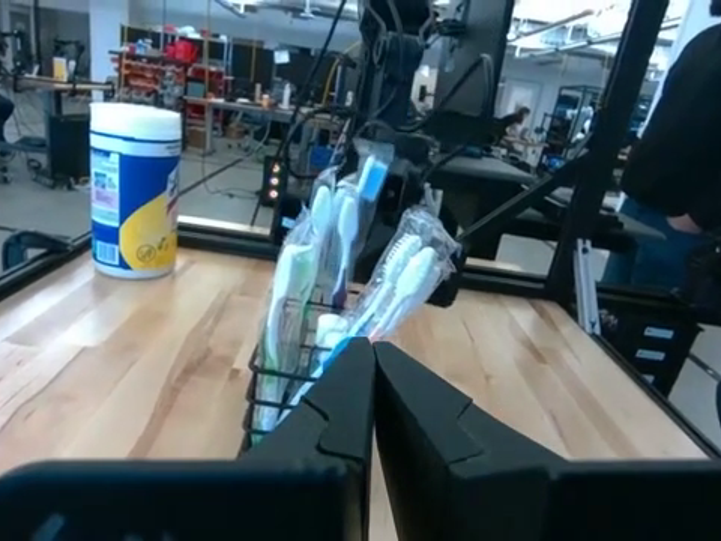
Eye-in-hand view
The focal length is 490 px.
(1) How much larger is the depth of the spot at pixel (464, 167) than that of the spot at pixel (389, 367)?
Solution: 127.6 cm
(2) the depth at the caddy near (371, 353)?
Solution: 9.7 cm
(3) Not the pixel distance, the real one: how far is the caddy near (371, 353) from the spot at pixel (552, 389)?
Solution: 55.1 cm
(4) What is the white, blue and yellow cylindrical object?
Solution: It is a tub that looks like a container of wipes.
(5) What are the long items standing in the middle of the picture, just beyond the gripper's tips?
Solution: They are toothbrushes in clear plastic wrappers.
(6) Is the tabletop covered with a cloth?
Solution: No, the tabletop is bare wood.
